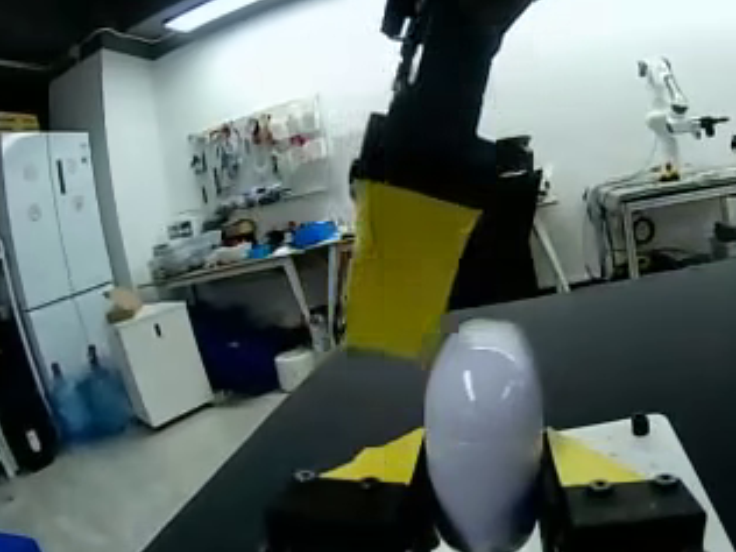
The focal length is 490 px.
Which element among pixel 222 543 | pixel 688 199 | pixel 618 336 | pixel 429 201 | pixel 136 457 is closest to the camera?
pixel 429 201

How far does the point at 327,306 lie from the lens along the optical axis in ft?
10.48

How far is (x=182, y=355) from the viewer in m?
2.66

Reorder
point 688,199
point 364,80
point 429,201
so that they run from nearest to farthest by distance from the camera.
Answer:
point 429,201
point 688,199
point 364,80

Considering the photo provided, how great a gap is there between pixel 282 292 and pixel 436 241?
3229mm

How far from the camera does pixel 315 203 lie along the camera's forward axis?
3.34 metres

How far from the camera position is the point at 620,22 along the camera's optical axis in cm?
249.6

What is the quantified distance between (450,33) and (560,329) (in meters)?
0.46

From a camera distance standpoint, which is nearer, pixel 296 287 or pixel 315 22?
pixel 296 287

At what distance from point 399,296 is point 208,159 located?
149.20 inches

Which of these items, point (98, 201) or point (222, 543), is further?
point (98, 201)

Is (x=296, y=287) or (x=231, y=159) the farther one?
(x=231, y=159)

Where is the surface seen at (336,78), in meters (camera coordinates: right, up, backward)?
(-0.261, 1.325, -3.162)

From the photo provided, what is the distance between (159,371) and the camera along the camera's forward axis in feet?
8.36

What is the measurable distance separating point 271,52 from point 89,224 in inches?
69.94

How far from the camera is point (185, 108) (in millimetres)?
3598

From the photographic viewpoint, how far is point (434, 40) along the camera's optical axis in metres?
0.09

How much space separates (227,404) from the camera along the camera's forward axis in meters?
2.75

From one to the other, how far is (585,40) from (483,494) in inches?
126.31

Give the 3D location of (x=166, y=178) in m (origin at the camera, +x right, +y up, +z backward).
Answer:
(-1.679, 0.749, -3.732)

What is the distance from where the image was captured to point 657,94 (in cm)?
223.0

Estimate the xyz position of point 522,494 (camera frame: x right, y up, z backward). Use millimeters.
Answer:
(29, -44, -88)

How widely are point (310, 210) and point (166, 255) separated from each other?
41.64 inches
